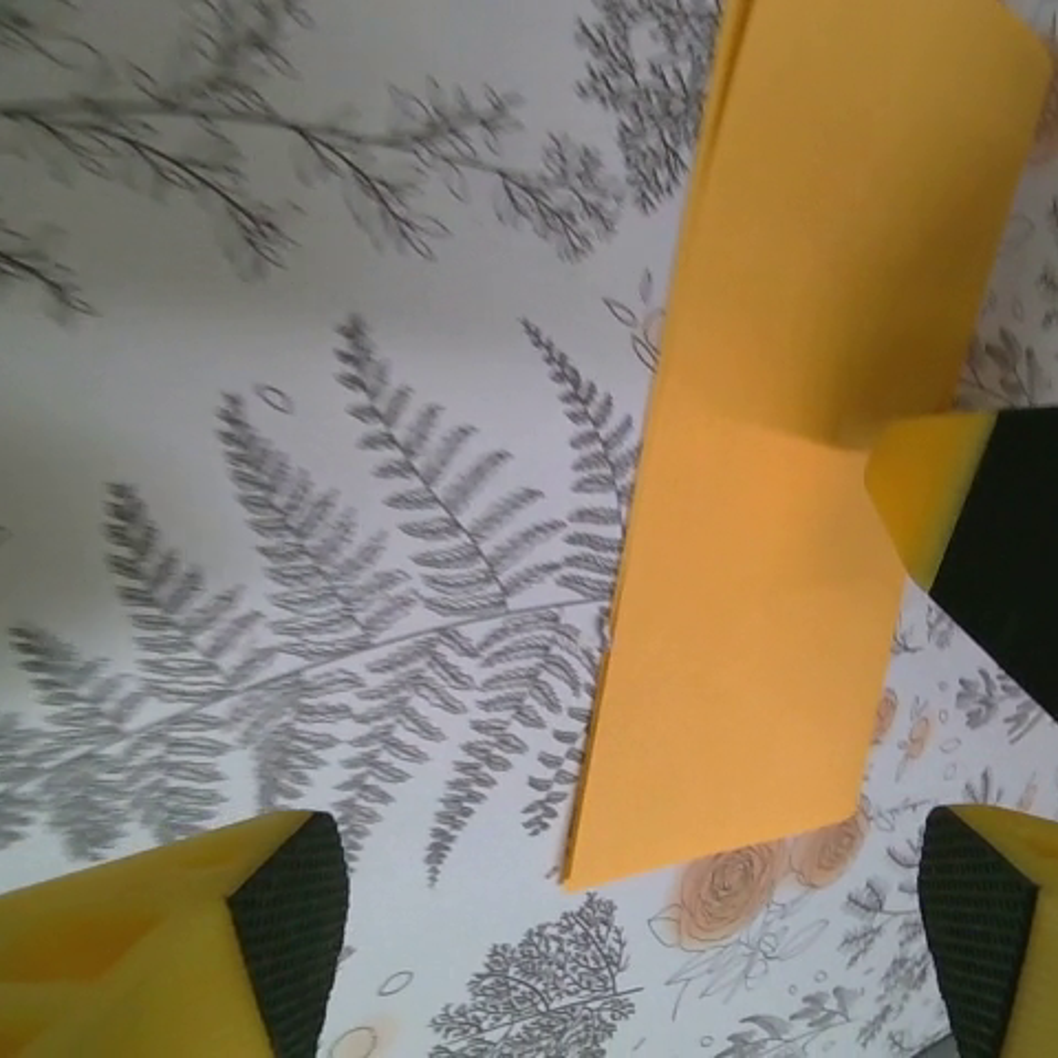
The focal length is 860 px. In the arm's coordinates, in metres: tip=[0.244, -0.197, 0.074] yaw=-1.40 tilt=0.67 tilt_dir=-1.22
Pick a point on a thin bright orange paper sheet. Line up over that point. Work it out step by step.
Thin bright orange paper sheet: at (869, 122)
Where the gripper would land: (396, 645)
Gap right in the picture ≈ 0.108 m
Gap up in the picture ≈ 0.083 m
Picture right, in the arm's axes = (cos(yaw), sin(yaw)) = (cos(-1.40), sin(-1.40)) = (0.170, -0.985)
Picture up, in the arm's axes = (-sin(yaw), cos(yaw)) = (0.985, 0.170)
Move = gap right · picture right + gap up · picture up = 0.108 · (0.170, -0.985) + 0.083 · (0.985, 0.170) = (0.100, -0.092) m
Goal = tip + move = (0.244, -0.197) + (0.100, -0.092) = (0.344, -0.289) m
Length of the move = √(0.100² + (-0.092)²) = 0.136 m
Already lined up (within 0.02 m)? 0.136 ≥ 0.02, so no
